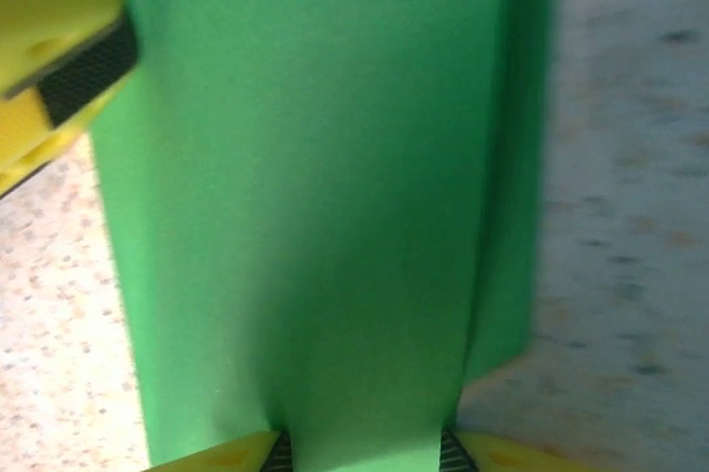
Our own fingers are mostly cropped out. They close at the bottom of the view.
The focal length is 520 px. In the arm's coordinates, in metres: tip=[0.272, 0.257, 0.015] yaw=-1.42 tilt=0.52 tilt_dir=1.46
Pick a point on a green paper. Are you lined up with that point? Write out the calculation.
Green paper: pixel (296, 154)
Spot straight below the gripper: (385, 432)
Gap right in the image ≈ -0.017 m
Gap up in the image ≈ 0.052 m
Image right, in the arm's axes = (cos(yaw), sin(yaw)) = (cos(-1.42), sin(-1.42)) = (0.150, -0.989)
Image up, in the arm's axes = (-sin(yaw), cos(yaw)) = (0.989, 0.150)
Move = gap right · image right + gap up · image up = -0.017 · (0.150, -0.989) + 0.052 · (0.989, 0.150) = (0.049, 0.025) m
Target = tip + move = (0.272, 0.257) + (0.049, 0.025) = (0.321, 0.282) m
Length of the move = √(0.049² + 0.025²) = 0.055 m
Lined up (within 0.02 m)? 0.055 ≥ 0.02, so no
